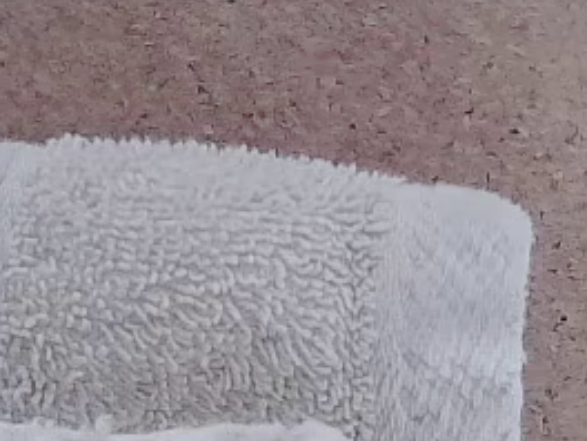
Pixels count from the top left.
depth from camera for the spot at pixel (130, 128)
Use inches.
7.3 inches
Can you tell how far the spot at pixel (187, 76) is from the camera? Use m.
0.187 meters
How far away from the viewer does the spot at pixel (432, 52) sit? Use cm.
18.7 centimeters
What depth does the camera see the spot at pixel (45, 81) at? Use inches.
7.4 inches
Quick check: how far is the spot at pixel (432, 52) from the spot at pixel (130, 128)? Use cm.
4.8 centimeters
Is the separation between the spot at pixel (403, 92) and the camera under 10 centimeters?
No
